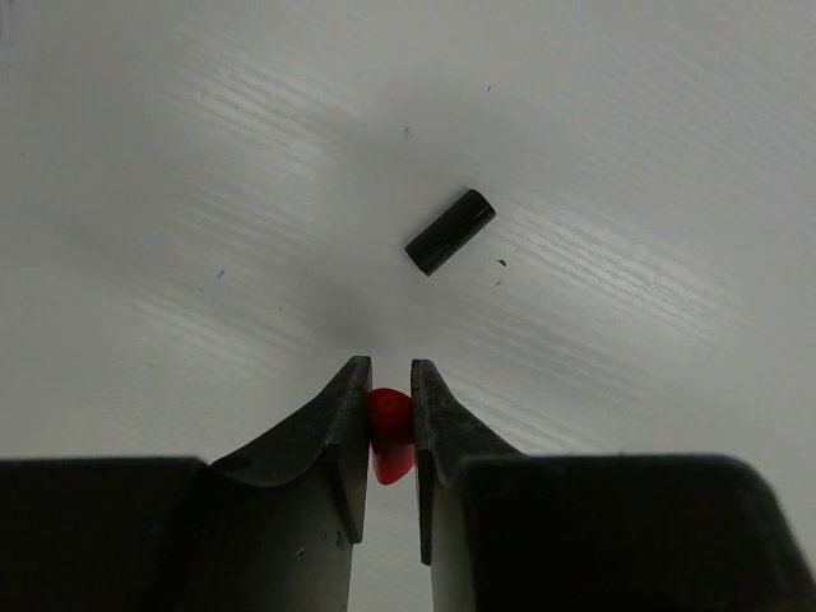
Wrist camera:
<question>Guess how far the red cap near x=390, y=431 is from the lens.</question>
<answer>Around 13 cm.</answer>
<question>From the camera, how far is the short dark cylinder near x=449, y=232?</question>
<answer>Around 16 cm.</answer>
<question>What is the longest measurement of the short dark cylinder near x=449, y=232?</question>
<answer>Around 3 cm.</answer>
